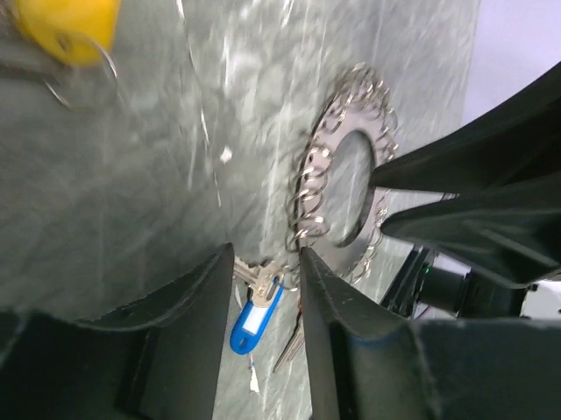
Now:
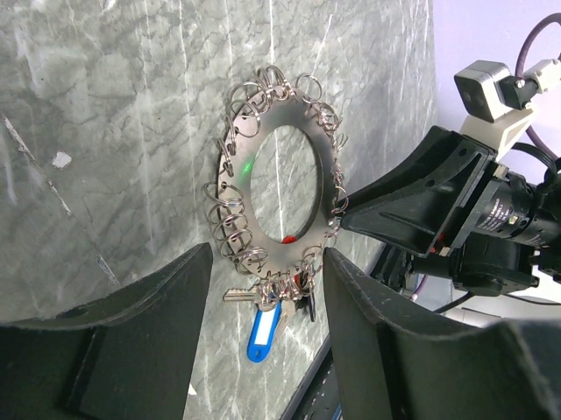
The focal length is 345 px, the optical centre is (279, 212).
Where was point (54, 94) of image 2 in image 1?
[235, 95]
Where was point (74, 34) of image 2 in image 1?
[258, 45]
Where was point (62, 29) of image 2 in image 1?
[252, 39]
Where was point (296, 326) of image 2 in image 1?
hidden
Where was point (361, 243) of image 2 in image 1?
[387, 268]
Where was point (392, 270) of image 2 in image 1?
[403, 298]
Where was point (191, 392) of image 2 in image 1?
[255, 388]
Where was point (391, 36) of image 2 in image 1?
[441, 81]
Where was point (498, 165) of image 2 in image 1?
moved
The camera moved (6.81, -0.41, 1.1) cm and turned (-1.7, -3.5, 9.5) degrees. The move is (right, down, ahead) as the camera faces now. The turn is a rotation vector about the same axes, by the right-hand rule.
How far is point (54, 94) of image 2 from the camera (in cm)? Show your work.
Same point in image 1: (235, 95)
Lens distortion: small
Corrected for the turn = (235, 95) rotated by (1.7, 3.5, -9.5) degrees = (236, 92)
Parallax in x = 236 - 54 = 182 px
Pixels from centre = 236 - 279 = -43 px
Depth = (focal length * move right - pixels from centre * move ahead) / parallax = (345 * 6.81 - (-43) * 1.1) / 182 = (2349.45 - (-47.3)) / 182 = 2396.75 / 182 = 13.2 cm
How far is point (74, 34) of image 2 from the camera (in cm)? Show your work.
Same point in image 1: (258, 45)
Lens distortion: small
Corrected for the turn = (258, 45) rotated by (1.7, 3.5, -9.5) degrees = (250, 37)
Parallax in x = 250 - 74 = 176 px
Pixels from centre = 250 - 279 = -29 px
Depth = (focal length * move right - pixels from centre * move ahead) / parallax = (345 * 6.81 - (-29) * 1.1) / 176 = (2349.45 - (-31.9)) / 176 = 2381.35 / 176 = 13.5 cm
